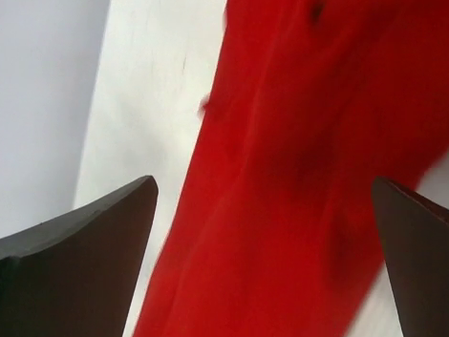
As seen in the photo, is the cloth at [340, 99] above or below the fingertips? Above.
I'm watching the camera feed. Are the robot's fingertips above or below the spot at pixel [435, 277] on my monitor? Above.
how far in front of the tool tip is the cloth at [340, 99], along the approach 0.045 m.
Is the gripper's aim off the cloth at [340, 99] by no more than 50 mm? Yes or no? Yes.
